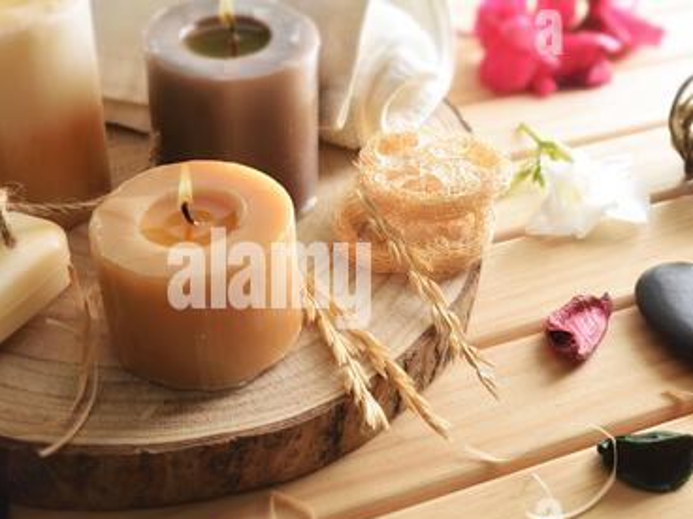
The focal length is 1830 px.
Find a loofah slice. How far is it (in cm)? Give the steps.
Location: (432, 173)
Edges: (360, 172), (509, 177)
Size in pixels = √((509 − 360)² + (177 − 172)²) = 149 px
Actual size ≈ 5.1 cm
Distance from the camera = focal length × actual size / size in pixels = 1830 × 5.1 / 149 = 62.6 cm
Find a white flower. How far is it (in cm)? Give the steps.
Location: (582, 190)
Edges: (520, 179), (650, 205)
Size in pixels = √((650 − 520)² + (205 − 179)²) = 133 px
Actual size ≈ 4.9 cm
Distance from the camera = focal length × actual size / size in pixels = 1830 × 4.9 / 133 = 67.4 cm
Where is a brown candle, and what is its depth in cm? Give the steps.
Location: (208, 279)
Edges: (181, 164), (217, 390)
Size in pixels = √((217 − 181)² + (390 − 164)²) = 229 px
Actual size ≈ 7.1 cm
Distance from the camera = focal length × actual size / size in pixels = 1830 × 7.1 / 229 = 56.7 cm
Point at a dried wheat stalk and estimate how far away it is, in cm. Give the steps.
Location: (432, 296)
Edges: (358, 192), (498, 395)
Size in pixels = √((498 − 358)² + (395 − 192)²) = 247 px
Actual size ≈ 8.1 cm
Distance from the camera = focal length × actual size / size in pixels = 1830 × 8.1 / 247 = 60.0 cm
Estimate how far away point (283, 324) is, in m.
0.58
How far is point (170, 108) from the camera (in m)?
0.63
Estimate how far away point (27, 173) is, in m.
0.63
